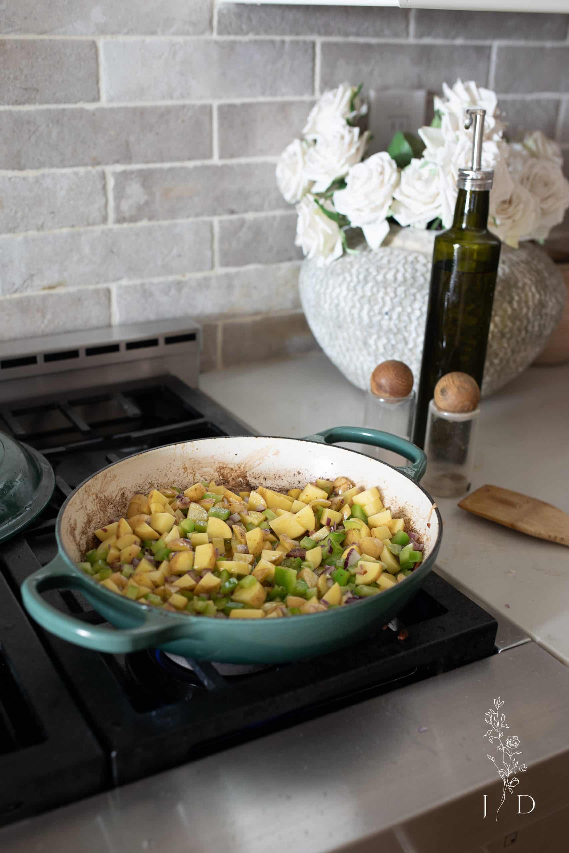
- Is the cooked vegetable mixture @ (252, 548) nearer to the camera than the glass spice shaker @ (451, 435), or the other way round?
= cooked vegetable mixture
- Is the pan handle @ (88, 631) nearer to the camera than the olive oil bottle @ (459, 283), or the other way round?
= pan handle
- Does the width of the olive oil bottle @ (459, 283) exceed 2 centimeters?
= Yes
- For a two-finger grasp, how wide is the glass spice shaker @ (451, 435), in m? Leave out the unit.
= 0.044
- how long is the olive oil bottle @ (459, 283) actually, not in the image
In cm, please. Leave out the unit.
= 30.1
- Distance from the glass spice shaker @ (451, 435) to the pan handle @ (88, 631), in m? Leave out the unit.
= 0.467
